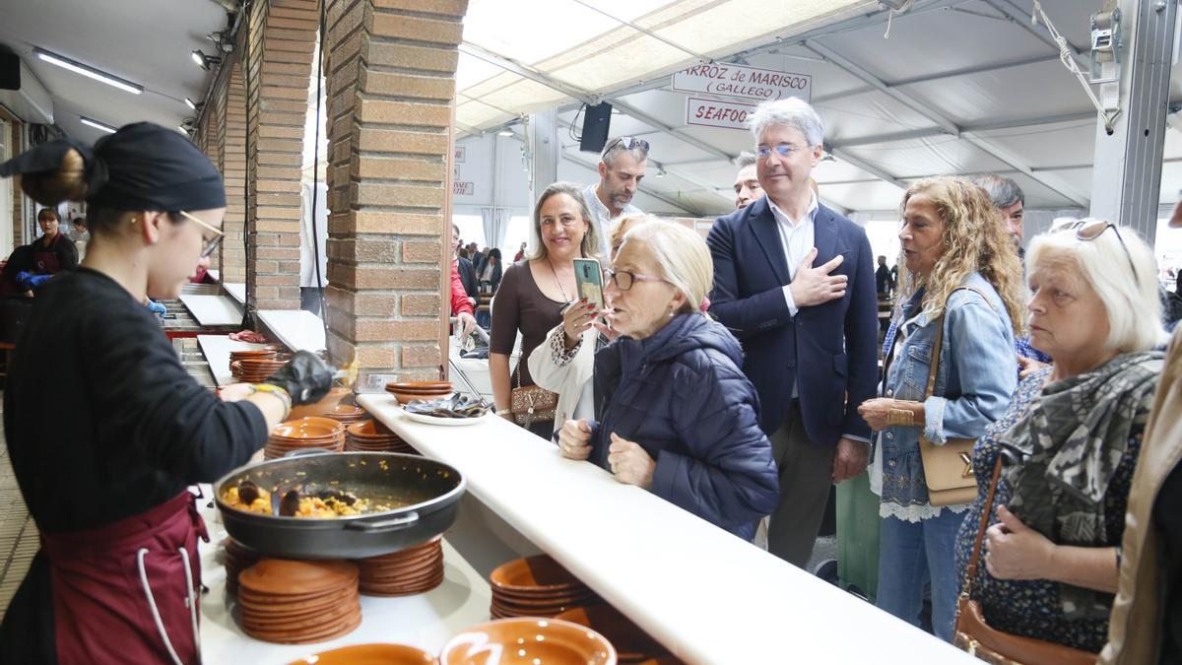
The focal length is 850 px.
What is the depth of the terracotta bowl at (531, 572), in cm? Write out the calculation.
Edges: (489, 580), (580, 580)
Physical size ~ 16.4 cm
Size in the image = 580 - 489 = 91 px
Distance = focal length * physical size / size in the image = 850 * 16.4 / 91 = 153.2 cm
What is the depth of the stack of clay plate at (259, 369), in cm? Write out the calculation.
Edges: (229, 364), (284, 364)
Physical size ~ 21.5 cm
Size in the image = 284 - 229 = 55 px
Distance = focal length * physical size / size in the image = 850 * 21.5 / 55 = 332.3 cm
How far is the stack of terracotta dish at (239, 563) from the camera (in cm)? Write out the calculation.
Edges: (255, 553), (228, 593)
Physical size ~ 9.6 cm
Size in the image = sqrt((255 - 228)**2 + (593 - 553)**2) = 48 px
Distance = focal length * physical size / size in the image = 850 * 9.6 / 48 = 170.0 cm
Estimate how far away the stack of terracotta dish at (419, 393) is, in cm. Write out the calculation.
Edges: (385, 390), (452, 386)
Physical size ~ 21.6 cm
Size in the image = sqrt((452 - 385)**2 + (390 - 386)**2) = 67 px
Distance = focal length * physical size / size in the image = 850 * 21.6 / 67 = 274.0 cm
